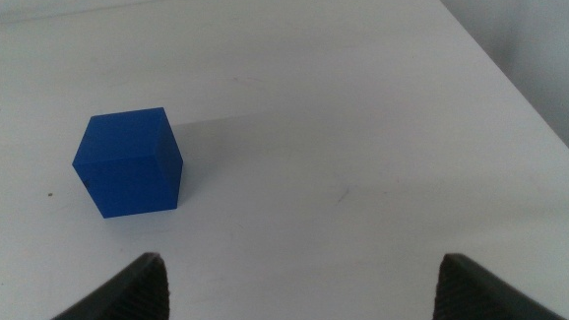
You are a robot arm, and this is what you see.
Please compute the straight-line distance between the point at (381,177) and the point at (96,38). In meters, please. Digits only.
0.390
Is it the point at (279,162) or the point at (258,290) that's closer to the camera?
point at (258,290)
Q: distance between the point at (258,290) and the point at (10,260) in meters? Digits only.
0.164
How far off is the point at (280,228) from whoever took this picture in meters? Digits only.
0.285
Can you tell how far the point at (10,260) is from the camera in meters? Digits only.
0.284
Has the point at (65,128) got more than 0.7 metres of space between it and the camera? Answer yes or no.
no
